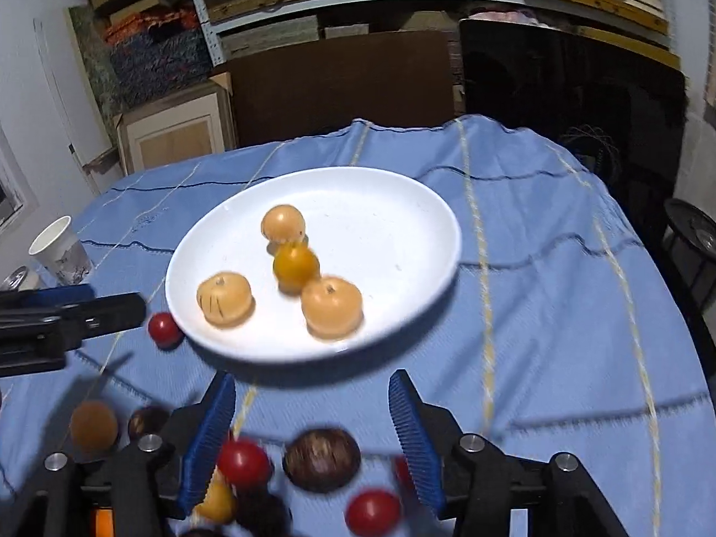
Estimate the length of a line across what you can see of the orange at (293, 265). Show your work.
Physical span ≈ 3.4 cm
Opposite edges: (277, 279), (312, 251)
Span in the image = √((312 − 277)² + (279 − 251)²) = 45 px
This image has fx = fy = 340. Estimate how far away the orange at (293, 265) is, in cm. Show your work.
Depth = focal length × physical span / span in the image = 340 × 3.4 / 45 = 25.7 cm
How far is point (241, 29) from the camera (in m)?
1.009
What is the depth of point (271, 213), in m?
0.299
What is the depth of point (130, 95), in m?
1.300
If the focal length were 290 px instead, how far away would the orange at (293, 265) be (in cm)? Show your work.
Depth = focal length × physical span / span in the image = 290 × 3.4 / 45 = 21.9 cm
